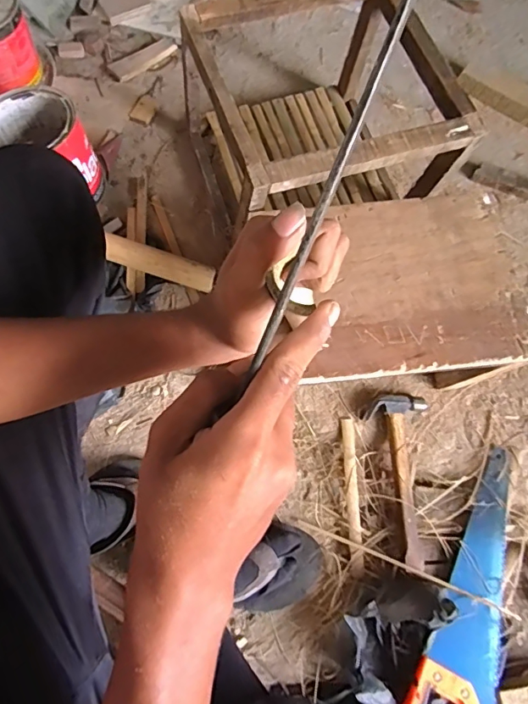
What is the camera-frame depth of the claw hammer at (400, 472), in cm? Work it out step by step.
Edges: (408, 395), (406, 566)
Actual span parallel to the image plane ≈ 25.3 cm
Span in pixels = √((408 − 406)² + (566 − 395)²) = 171 px
Focal length ≈ 470 px
Depth = focal length × actual span / span in pixels = 470 × 25.3 / 171 = 69.5 cm
